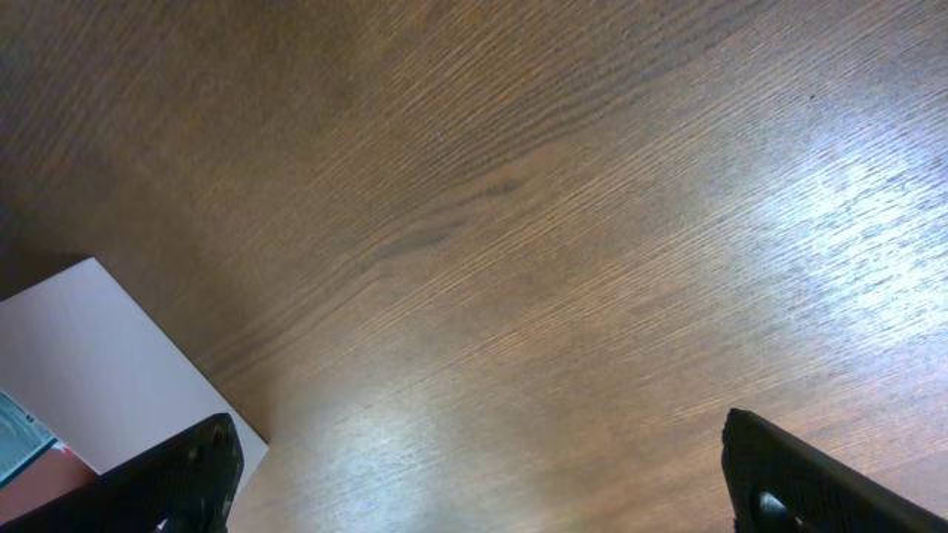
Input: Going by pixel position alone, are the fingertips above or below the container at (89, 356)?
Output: below
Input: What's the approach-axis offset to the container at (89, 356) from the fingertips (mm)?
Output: 171 mm
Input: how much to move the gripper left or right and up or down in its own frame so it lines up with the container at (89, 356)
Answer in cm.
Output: 23.7 cm to the left, 10.3 cm down
